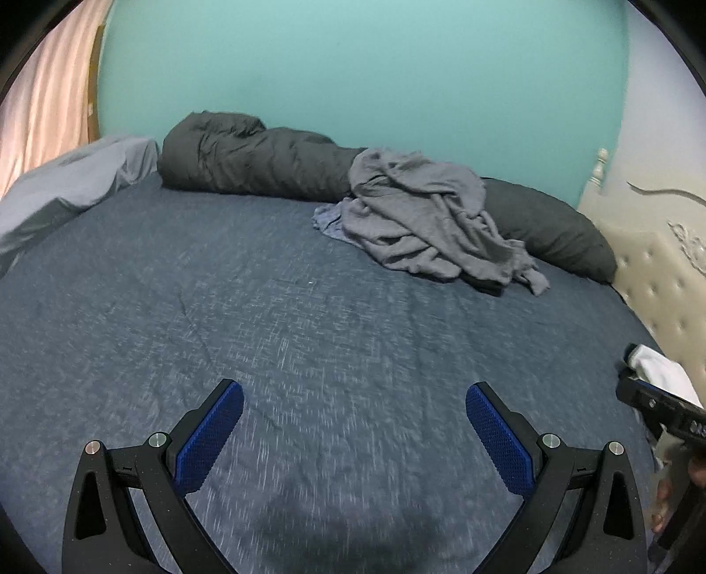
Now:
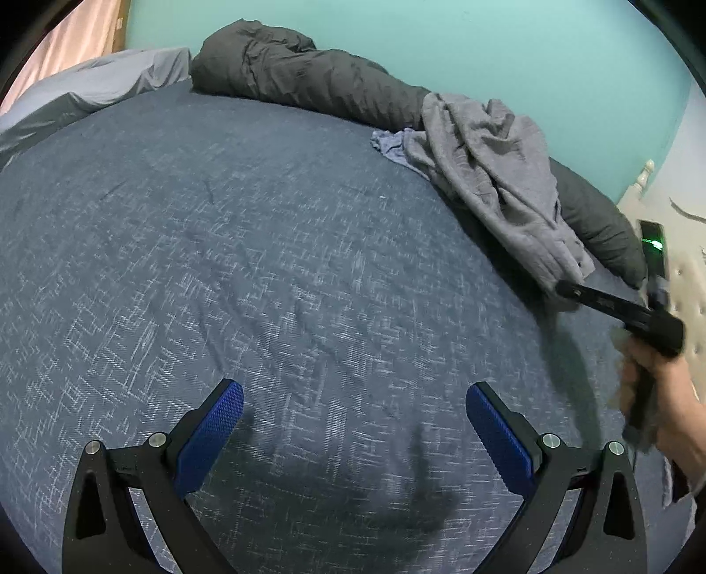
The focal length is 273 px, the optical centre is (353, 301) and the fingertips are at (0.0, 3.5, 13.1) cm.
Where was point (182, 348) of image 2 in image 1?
[175, 414]
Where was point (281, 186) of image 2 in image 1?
[231, 291]
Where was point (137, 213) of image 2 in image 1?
[135, 324]
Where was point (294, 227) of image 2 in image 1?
[239, 325]
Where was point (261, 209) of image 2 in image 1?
[217, 314]
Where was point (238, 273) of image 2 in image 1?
[202, 366]
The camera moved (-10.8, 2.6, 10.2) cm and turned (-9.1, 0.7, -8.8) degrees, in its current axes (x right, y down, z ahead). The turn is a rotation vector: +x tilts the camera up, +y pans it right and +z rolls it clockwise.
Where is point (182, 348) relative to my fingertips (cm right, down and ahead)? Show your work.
In image 1: (175, 414)
Lens distortion: too large to triangulate
Depth by eye ≈ 14.8 cm
Right of the camera ≈ -11.0 cm
Down from the camera ≈ 3.0 cm
From the fingertips = (right, down, depth) − fingertips = (-11.0, 3.0, 14.8) − (0.0, 3.5, 13.1) = (-11.0, -0.5, 1.7) cm
Between the fingers? no
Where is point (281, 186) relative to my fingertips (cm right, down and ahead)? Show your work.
In image 1: (231, 291)
Lens distortion: too large to triangulate
Depth by eye ≈ 30.0 cm
Right of the camera ≈ -8.6 cm
Down from the camera ≈ -13.8 cm
From the fingertips = (right, down, depth) − fingertips = (-8.6, -13.8, 30.0) − (0.0, 3.5, 13.1) = (-8.6, -17.3, 16.9) cm
Between the fingers? no
